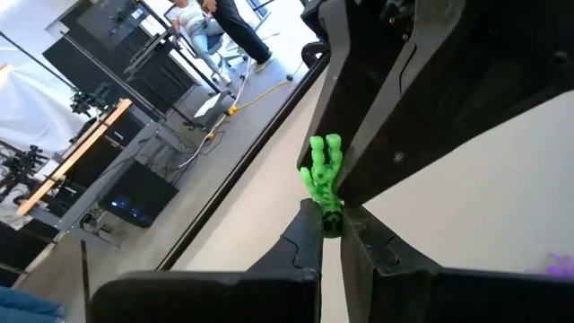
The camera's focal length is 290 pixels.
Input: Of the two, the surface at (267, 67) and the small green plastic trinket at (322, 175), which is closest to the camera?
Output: the small green plastic trinket at (322, 175)
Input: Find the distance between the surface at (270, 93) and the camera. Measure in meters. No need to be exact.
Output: ~3.01 meters
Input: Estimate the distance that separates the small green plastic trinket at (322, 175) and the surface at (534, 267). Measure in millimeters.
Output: ~181 millimeters
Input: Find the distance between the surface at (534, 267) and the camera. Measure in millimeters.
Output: ~188 millimeters
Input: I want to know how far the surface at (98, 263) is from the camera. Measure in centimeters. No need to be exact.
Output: ~276 centimeters
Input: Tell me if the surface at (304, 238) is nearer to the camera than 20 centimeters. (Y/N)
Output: Y
